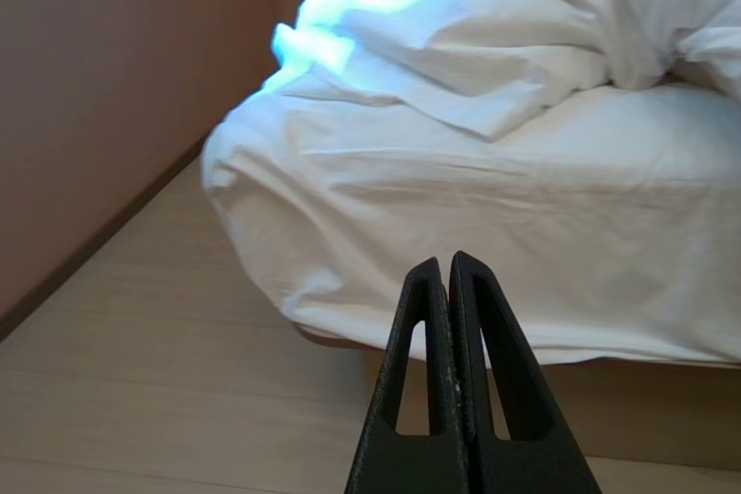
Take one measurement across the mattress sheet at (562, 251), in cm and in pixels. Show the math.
True span ≈ 30.2 cm
Opposite edges: (559, 361), (567, 99)
Span in pixels = √((567 − 559)² + (361 − 99)²) = 262 px
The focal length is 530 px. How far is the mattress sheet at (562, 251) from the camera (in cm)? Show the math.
Distance from the camera = focal length × true span ÷ span in pixels = 530 × 30.2 ÷ 262 = 61.1 cm
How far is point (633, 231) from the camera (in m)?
0.569
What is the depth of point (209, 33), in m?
1.913
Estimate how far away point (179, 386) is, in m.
1.036
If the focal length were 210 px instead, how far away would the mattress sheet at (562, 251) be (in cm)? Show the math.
Distance from the camera = focal length × true span ÷ span in pixels = 210 × 30.2 ÷ 262 = 24.2 cm
